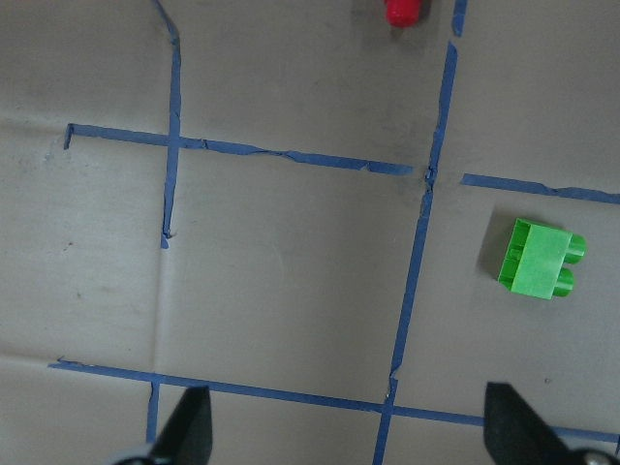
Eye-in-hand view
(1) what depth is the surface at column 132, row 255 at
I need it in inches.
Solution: 17.2 inches
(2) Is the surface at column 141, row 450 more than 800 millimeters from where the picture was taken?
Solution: no
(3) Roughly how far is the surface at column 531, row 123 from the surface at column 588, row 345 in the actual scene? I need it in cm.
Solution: 22.3 centimeters
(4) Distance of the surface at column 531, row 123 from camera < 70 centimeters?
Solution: yes
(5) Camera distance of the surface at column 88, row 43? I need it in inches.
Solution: 15.8 inches
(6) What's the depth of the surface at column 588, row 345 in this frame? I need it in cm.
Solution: 43.6 centimeters
